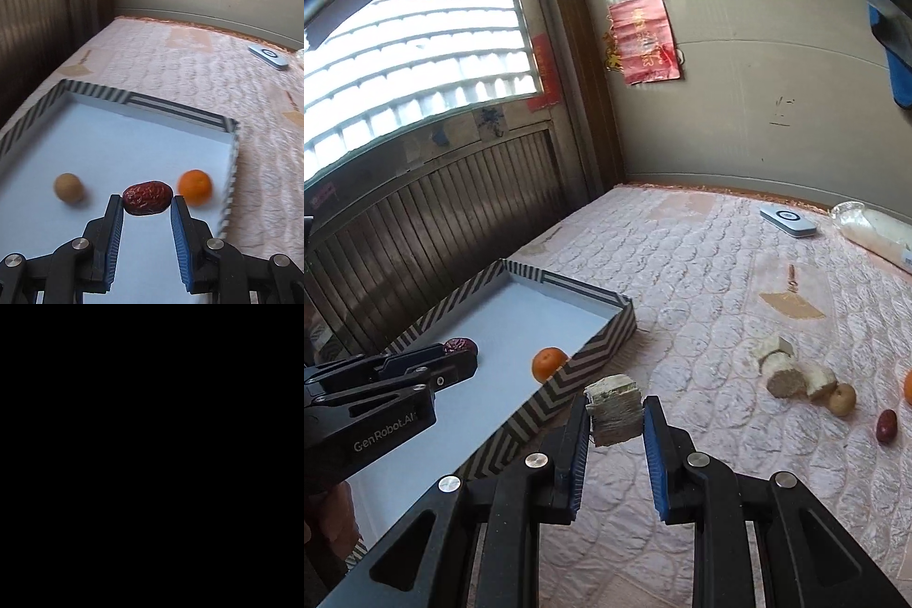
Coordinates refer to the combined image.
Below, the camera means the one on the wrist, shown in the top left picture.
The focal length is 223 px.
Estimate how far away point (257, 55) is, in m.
0.43
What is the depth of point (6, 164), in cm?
20.8
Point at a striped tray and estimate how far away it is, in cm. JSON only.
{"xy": [141, 100], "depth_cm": 25.0}
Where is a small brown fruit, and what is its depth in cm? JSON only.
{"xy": [68, 187], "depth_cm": 17.9}
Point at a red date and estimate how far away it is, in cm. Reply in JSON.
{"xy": [147, 197], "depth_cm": 11.9}
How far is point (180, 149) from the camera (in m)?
0.24
